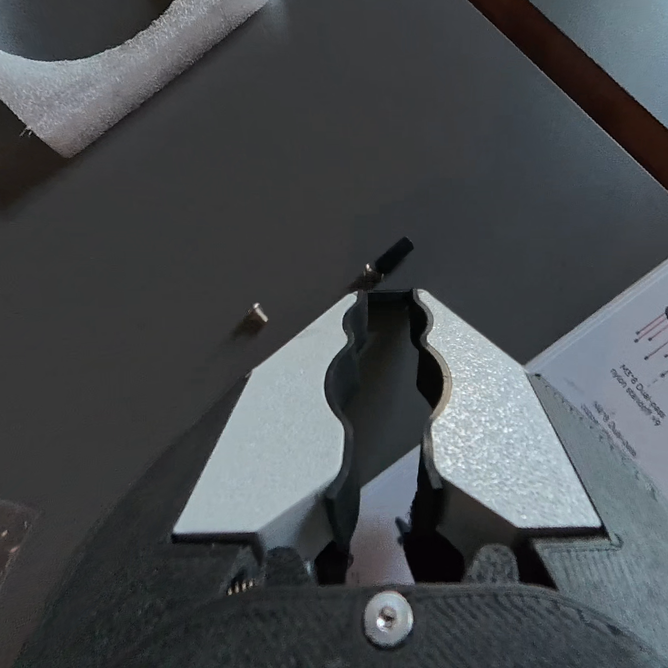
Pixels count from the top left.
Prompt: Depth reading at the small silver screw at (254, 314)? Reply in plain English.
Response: It's 16.0 centimetres away.

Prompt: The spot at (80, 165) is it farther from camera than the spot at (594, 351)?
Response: Yep.

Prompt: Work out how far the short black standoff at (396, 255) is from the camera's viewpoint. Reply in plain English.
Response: Looks like 15.3 centimetres.

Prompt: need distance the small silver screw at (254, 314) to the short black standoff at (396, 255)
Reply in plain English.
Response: About 5.7 centimetres, straight-line.

